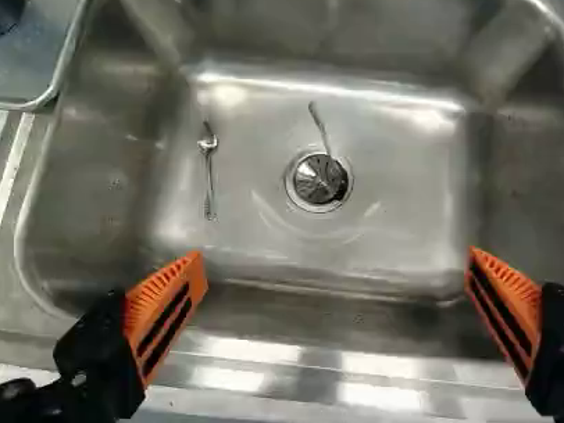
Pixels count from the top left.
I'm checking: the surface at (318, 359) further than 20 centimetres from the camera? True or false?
true
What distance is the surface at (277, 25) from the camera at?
Its depth is about 45.5 centimetres.
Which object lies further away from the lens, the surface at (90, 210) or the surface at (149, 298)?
The surface at (90, 210).
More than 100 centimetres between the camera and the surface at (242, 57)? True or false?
false
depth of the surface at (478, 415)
Somewhere near 28.1 centimetres.
